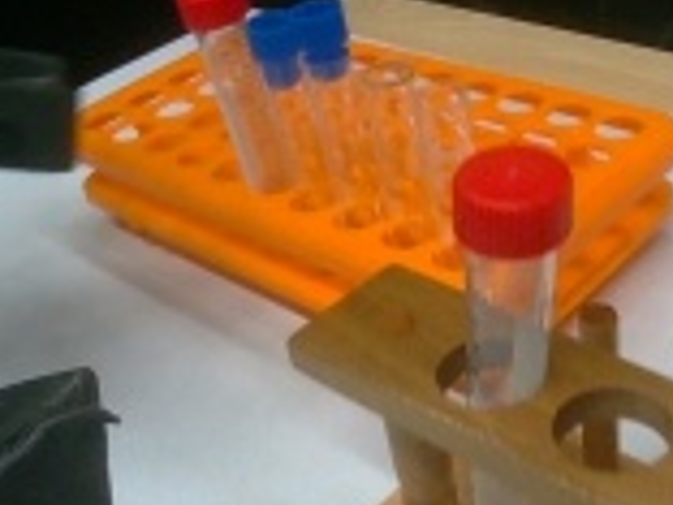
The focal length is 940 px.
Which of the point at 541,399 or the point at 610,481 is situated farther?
the point at 541,399

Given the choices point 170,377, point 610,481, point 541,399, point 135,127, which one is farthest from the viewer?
point 135,127

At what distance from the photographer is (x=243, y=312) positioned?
0.372 meters

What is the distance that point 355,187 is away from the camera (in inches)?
12.17

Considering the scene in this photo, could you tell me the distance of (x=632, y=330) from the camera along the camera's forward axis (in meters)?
0.313

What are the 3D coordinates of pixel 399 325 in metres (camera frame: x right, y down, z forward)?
(0.014, 0.016, 0.206)

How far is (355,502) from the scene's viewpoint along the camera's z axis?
0.278 metres

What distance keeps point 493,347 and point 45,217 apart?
34.0 cm

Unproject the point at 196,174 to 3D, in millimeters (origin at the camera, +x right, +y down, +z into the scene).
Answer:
(-51, -28, 370)

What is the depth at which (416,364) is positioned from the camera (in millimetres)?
194

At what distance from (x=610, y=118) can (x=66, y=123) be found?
18.6 cm

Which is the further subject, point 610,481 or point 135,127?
point 135,127

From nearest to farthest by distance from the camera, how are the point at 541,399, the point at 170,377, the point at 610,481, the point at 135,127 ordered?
the point at 610,481 < the point at 541,399 < the point at 170,377 < the point at 135,127

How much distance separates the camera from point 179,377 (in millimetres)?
347

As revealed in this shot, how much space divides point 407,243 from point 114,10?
104.9 centimetres

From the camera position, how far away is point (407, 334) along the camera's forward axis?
0.202m

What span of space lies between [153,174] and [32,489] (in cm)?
31.1

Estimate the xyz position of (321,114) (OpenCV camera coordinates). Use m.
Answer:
(-0.003, -0.041, 0.295)

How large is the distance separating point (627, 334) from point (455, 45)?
1.043 feet

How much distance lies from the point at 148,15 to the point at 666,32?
834mm

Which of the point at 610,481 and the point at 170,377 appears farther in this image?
the point at 170,377

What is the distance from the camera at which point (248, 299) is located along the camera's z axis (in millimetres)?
377

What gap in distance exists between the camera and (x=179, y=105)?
43.3cm
